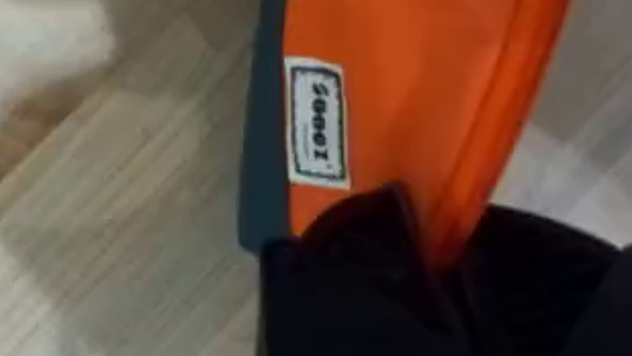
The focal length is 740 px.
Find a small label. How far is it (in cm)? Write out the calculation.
Location: (318, 99)
Edge pixels: (315, 61), (319, 186)
Apparent span = √((319 − 315)² + (186 − 61)²) = 125 px
True span ≈ 3.5 cm
Depth = focal length × true span / apparent span = 740 × 3.5 / 125 = 20.7 cm
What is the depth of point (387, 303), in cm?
14.4
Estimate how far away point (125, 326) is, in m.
0.252
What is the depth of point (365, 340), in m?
0.136
